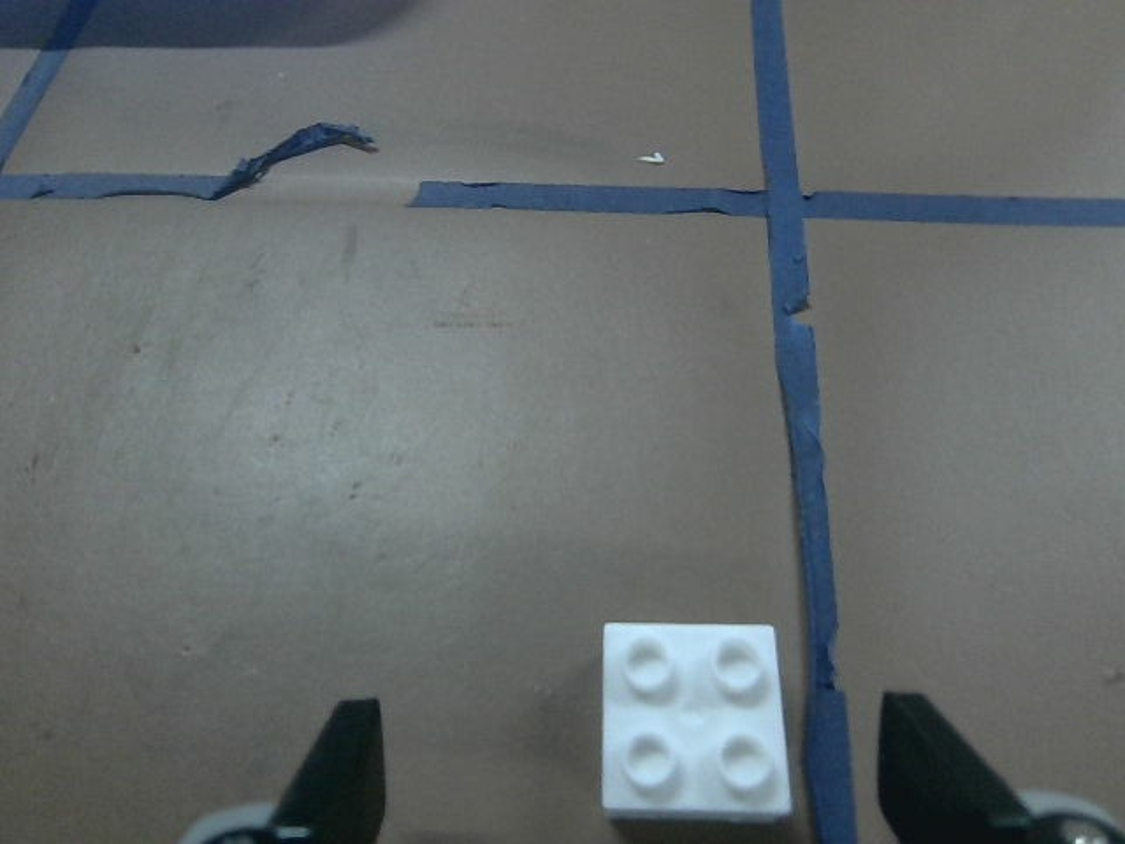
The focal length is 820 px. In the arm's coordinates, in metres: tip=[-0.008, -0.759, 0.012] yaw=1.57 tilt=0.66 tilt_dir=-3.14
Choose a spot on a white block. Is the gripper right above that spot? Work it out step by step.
White block: at (693, 725)
Spot straight below the gripper: (626, 716)
Gap right in the image ≈ 0.011 m
Gap up in the image ≈ -0.005 m
Image right, in the arm's axes = (cos(yaw), sin(yaw)) = (cos(1.57), sin(1.57)) = (0.001, 1.000)
Image up, in the arm's axes = (-sin(yaw), cos(yaw)) = (-1.000, 0.001)
Move = gap right × image right + gap up × image up = 0.011 × (0.001, 1.000) + (-0.005) × (-1.000, 0.001) = (0.005, 0.011) m
Target = tip + move = (-0.008, -0.759) + (0.005, 0.011) = (-0.003, -0.748) m
Length of the move = √(0.005² + 0.011²) = 0.012 m
Lined up (within 0.02 m)? 0.012 < 0.02, so yes
